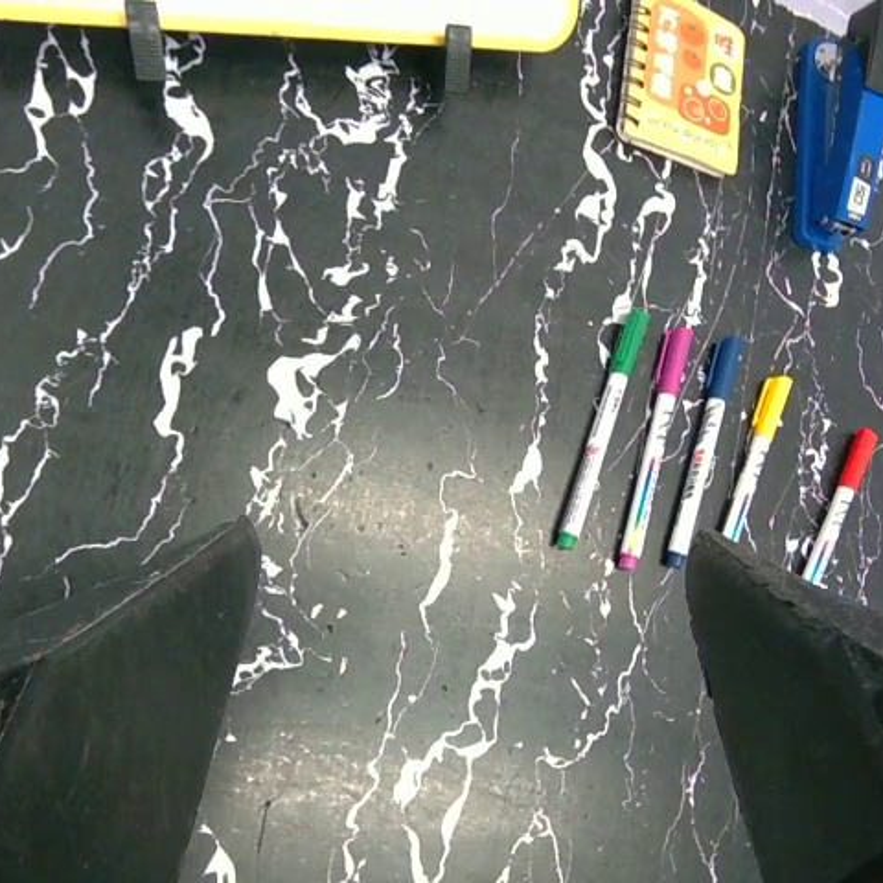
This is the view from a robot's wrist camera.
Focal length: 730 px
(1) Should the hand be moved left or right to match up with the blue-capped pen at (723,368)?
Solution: right
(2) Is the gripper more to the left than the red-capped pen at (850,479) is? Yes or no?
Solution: yes
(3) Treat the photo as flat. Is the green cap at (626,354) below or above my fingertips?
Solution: above
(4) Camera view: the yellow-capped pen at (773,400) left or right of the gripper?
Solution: right
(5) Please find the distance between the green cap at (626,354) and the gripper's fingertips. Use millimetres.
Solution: 269 millimetres
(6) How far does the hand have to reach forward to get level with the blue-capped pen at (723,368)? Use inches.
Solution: 8.7 inches
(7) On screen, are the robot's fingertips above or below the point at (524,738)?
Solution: above
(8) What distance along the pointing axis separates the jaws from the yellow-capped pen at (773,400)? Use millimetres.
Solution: 215 millimetres
